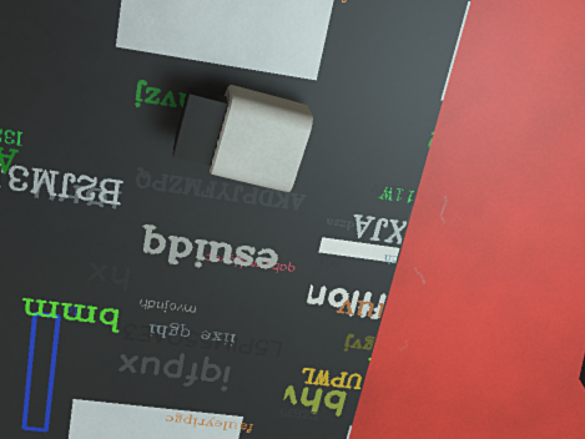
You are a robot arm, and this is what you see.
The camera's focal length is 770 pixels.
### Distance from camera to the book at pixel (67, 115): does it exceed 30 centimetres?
No

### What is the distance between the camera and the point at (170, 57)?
About 20.5 centimetres from the camera.

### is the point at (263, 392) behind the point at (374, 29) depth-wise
Yes

